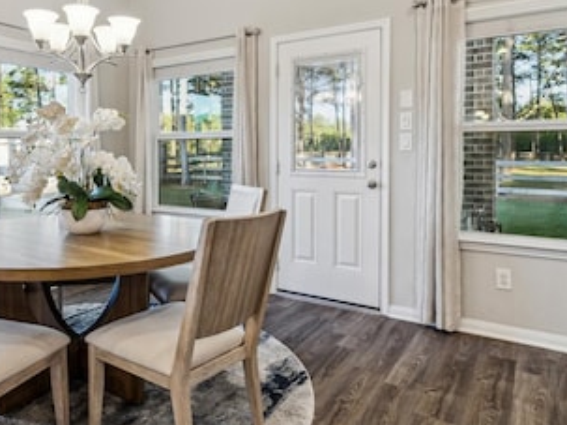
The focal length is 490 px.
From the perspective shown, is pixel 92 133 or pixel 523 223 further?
pixel 523 223

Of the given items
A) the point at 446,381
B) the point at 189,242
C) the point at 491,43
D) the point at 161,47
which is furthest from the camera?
the point at 161,47

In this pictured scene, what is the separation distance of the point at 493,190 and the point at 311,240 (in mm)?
1240

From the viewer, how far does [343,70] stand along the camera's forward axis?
3.61 m

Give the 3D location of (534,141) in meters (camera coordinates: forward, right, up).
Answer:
(3.26, 1.44, 0.45)

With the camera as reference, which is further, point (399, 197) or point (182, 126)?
point (182, 126)

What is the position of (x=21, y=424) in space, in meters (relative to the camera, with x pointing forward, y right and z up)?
(1.96, -1.08, -0.87)

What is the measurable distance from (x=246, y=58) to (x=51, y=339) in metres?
2.72

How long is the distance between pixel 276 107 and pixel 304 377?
204 centimetres

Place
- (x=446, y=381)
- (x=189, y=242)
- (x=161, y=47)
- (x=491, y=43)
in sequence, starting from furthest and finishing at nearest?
(x=161, y=47)
(x=491, y=43)
(x=446, y=381)
(x=189, y=242)

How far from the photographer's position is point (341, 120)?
145 inches

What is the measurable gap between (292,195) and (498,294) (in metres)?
1.45

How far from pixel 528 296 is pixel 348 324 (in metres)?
1.03

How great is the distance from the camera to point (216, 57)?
400cm

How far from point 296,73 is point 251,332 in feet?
7.87

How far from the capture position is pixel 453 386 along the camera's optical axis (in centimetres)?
267

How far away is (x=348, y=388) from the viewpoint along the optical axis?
2.55 meters

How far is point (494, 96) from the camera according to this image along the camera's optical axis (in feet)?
10.8

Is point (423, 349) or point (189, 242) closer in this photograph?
point (189, 242)

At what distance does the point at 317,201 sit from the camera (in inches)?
151

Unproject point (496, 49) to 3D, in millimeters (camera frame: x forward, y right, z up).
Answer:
(3257, 1275, 1030)

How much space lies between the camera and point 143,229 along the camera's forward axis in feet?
7.51

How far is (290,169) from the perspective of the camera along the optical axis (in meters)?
3.86
